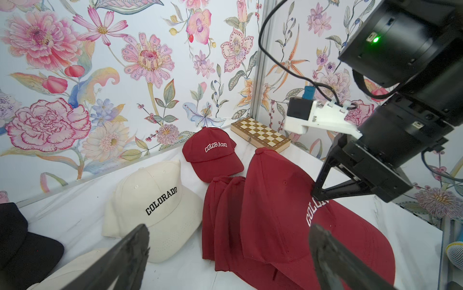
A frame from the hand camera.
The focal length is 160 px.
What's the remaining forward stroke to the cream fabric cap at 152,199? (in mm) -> approx. 209 millimetres
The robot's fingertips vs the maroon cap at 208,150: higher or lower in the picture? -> lower
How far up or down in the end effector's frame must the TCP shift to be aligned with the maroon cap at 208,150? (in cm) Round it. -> down by 18 centimetres
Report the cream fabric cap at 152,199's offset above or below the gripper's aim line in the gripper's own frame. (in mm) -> down by 187 millimetres
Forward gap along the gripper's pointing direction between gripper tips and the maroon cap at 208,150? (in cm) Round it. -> approx. 40 centimetres
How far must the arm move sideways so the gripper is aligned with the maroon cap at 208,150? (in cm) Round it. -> left by 7 centimetres
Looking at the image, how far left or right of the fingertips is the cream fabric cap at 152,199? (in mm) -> left by 174 millimetres
